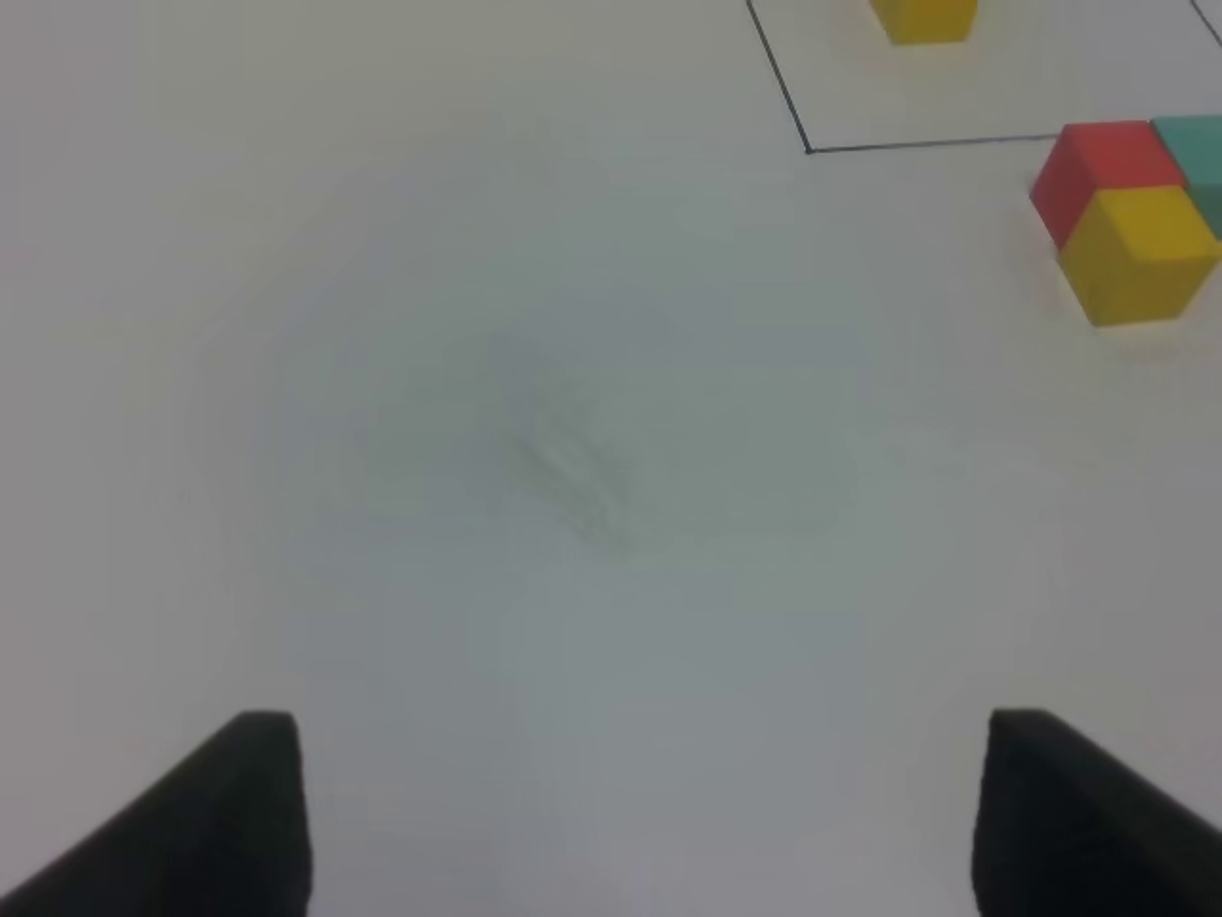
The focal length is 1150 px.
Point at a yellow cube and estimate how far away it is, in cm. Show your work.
Position in the image: (1138, 256)
Opposite edges: (1133, 187), (1144, 320)
Span in pixels = sqrt((1144 - 1133)**2 + (320 - 187)**2) = 133 px
Real span ~ 4.9 cm
Distance from the camera = focal length * real span / span in pixels = 1150 * 4.9 / 133 = 42.4 cm
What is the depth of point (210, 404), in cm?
38.0
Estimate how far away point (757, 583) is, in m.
0.364
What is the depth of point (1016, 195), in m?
0.474
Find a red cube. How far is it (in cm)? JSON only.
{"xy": [1117, 153], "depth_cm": 44.1}
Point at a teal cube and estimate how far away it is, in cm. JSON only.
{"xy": [1194, 134], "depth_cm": 44.6}
